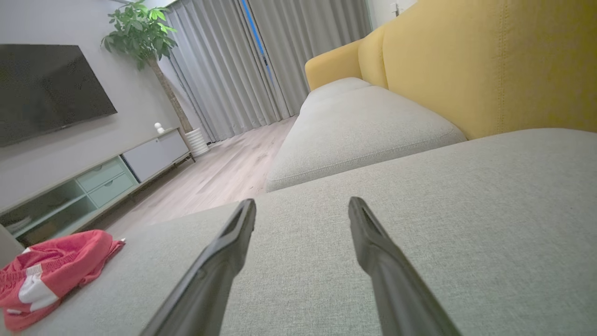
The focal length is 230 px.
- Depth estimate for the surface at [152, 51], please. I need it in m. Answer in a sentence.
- The depth of the surface at [152, 51] is 2.848 m.
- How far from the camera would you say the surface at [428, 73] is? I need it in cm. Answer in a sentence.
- The distance between the lens and the surface at [428, 73] is 73.9 cm.
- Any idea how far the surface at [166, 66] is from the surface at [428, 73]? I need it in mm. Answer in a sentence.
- Measured in 3D, the distance from the surface at [166, 66] to the surface at [428, 73] is 3916 mm.
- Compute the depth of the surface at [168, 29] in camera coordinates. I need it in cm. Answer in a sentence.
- The distance from the camera to the surface at [168, 29] is 282.2 cm.
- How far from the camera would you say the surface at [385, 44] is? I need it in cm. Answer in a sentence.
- In camera coordinates, the surface at [385, 44] has a depth of 128.1 cm.
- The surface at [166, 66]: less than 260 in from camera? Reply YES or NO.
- YES
